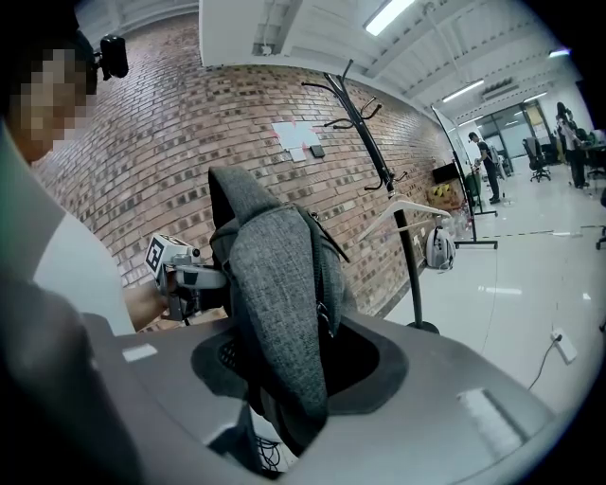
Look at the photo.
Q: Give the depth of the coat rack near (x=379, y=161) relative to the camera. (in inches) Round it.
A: approx. 22 in
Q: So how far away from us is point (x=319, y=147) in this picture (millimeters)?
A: approx. 884 mm
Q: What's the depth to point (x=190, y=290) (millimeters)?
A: approx. 211 mm
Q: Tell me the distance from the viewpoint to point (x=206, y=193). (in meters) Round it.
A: approx. 0.63 m
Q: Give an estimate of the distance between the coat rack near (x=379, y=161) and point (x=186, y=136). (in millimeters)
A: approx. 1043 mm
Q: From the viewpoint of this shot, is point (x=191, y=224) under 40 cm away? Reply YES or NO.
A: NO
